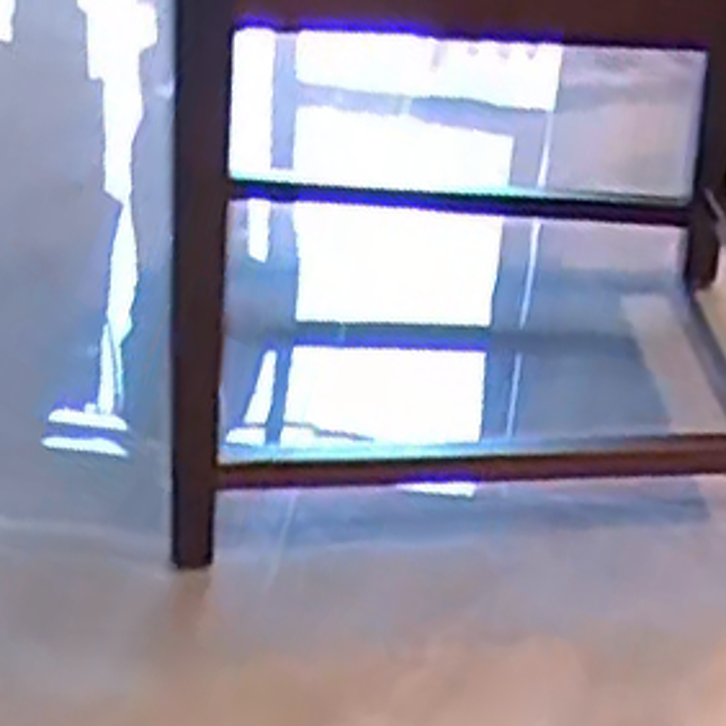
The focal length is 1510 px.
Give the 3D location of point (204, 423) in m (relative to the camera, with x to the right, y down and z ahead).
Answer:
(-0.108, 0.042, 1.054)

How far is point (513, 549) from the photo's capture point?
3.820ft

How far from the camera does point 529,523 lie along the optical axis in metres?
1.197

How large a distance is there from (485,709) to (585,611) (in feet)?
0.466

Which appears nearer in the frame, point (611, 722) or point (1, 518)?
point (611, 722)

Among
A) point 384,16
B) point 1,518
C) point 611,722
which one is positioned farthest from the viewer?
point 1,518

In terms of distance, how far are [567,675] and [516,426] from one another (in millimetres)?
589

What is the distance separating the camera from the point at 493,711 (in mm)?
1006

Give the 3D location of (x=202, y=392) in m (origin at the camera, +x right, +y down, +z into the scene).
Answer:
(-0.108, 0.020, 1.034)

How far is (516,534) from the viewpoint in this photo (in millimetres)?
1182

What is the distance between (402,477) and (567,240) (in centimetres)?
48.4

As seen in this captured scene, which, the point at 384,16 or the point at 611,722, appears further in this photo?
the point at 611,722

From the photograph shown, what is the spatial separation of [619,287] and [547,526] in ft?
1.256

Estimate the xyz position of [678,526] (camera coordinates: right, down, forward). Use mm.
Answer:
(252, 131, 1187)

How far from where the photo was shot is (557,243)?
4.896 feet

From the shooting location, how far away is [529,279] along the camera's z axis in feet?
4.942

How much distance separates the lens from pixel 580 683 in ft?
3.380

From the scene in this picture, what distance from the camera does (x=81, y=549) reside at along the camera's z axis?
4.781ft

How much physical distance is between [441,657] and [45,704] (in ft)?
0.876

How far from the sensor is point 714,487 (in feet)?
3.919

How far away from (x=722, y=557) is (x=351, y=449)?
1.017 ft

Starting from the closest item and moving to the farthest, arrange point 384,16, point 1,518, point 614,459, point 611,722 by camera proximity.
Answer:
point 384,16 < point 611,722 < point 614,459 < point 1,518

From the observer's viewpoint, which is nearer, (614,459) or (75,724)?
(75,724)
